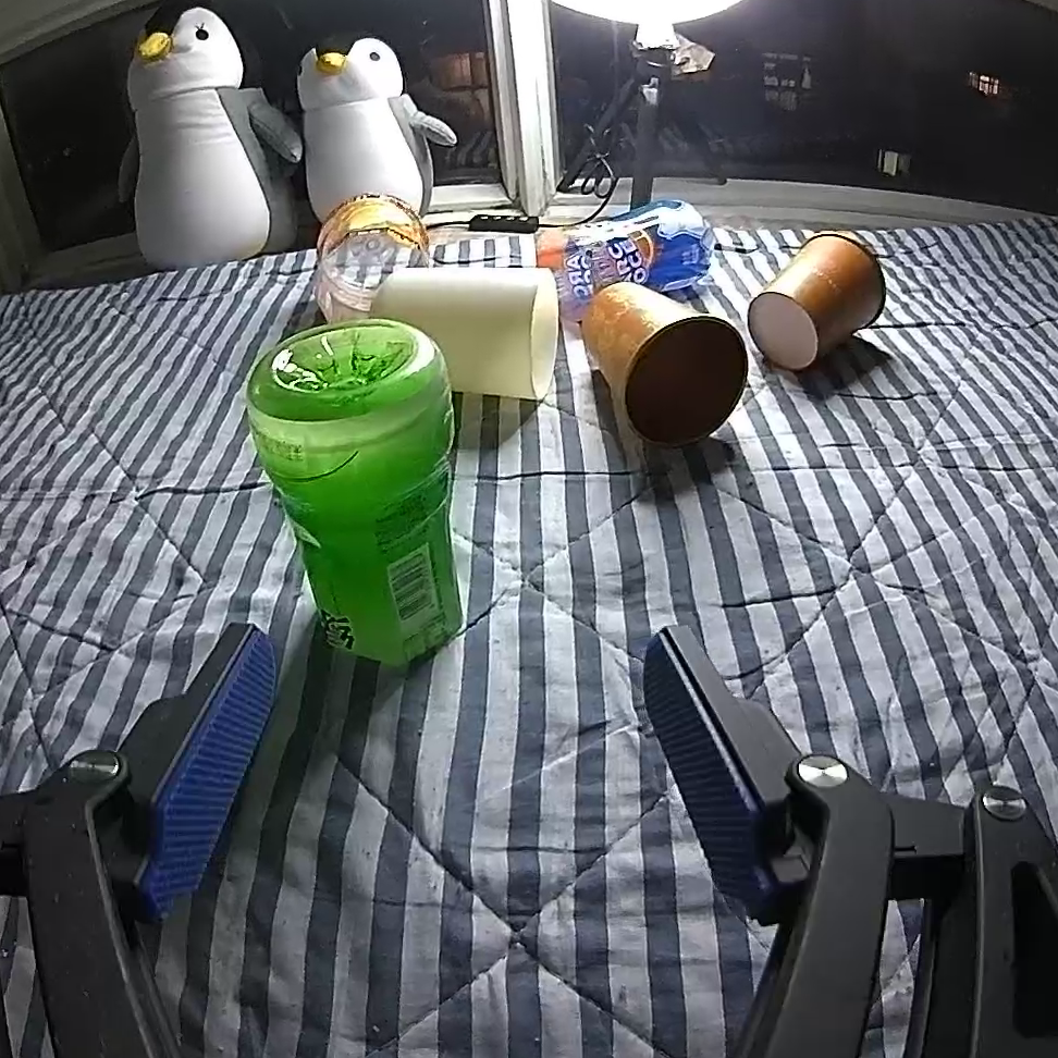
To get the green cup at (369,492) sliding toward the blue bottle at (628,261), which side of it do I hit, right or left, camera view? Left.
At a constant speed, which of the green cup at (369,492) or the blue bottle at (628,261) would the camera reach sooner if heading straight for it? The green cup.
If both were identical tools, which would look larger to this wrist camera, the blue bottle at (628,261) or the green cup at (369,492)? The green cup.
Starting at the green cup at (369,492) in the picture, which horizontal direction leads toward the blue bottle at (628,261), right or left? Right.
